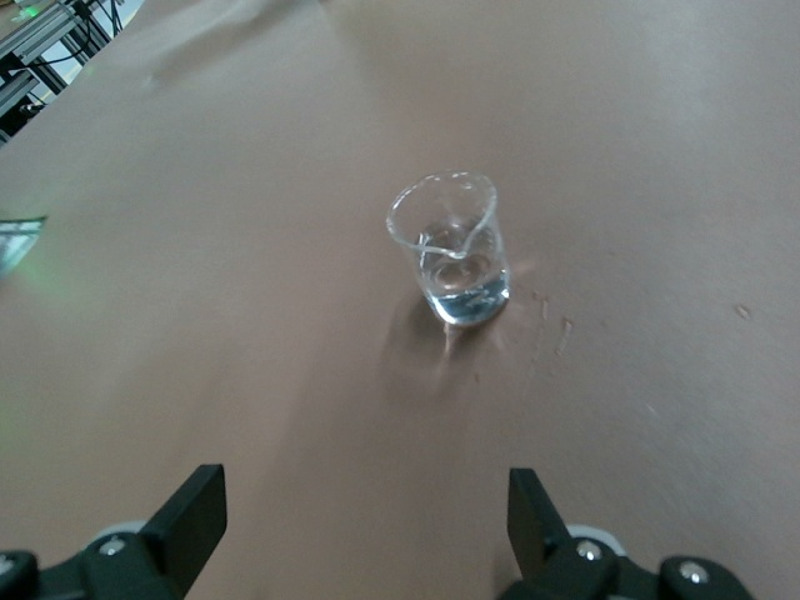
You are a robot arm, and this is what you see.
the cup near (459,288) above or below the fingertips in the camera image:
Above.
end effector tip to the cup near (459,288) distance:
0.101 m.
